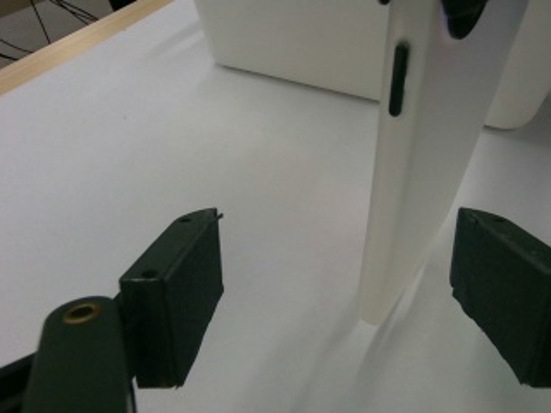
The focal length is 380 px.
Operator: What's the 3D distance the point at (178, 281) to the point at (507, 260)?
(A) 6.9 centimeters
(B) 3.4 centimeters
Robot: A
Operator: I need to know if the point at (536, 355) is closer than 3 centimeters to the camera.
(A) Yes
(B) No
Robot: B
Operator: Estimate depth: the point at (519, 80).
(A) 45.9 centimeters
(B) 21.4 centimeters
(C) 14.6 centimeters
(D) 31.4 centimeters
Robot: B
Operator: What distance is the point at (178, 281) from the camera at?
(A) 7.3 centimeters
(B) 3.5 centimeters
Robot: A
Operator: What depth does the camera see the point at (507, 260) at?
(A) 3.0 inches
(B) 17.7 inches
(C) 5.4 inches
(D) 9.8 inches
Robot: A
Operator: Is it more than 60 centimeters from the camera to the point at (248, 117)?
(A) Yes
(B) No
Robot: B
